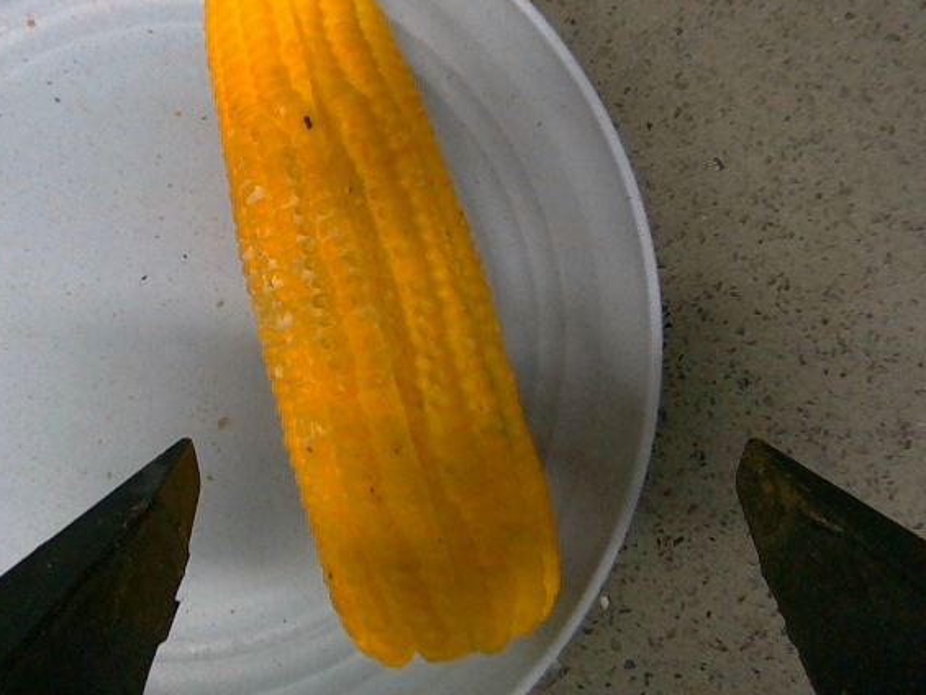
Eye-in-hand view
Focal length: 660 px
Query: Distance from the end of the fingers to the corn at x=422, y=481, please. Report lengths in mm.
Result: Around 20 mm
